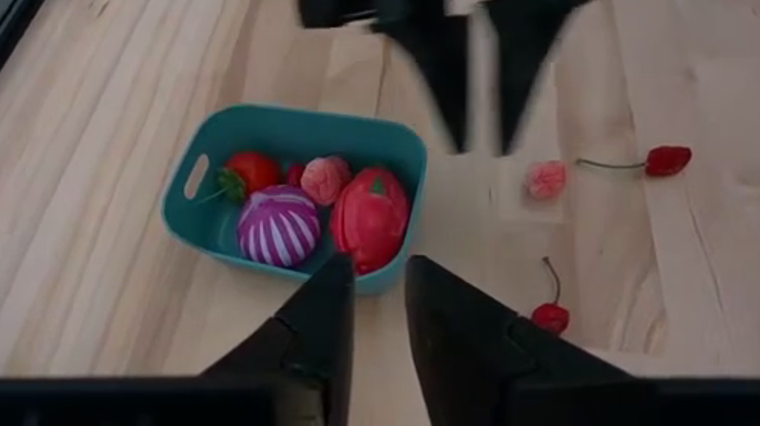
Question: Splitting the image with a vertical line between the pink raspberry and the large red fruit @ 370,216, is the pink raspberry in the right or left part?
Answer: right

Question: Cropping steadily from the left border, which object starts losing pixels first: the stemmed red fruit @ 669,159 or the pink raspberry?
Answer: the pink raspberry

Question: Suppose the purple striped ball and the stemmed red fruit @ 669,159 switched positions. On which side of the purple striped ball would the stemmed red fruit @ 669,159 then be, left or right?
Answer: left

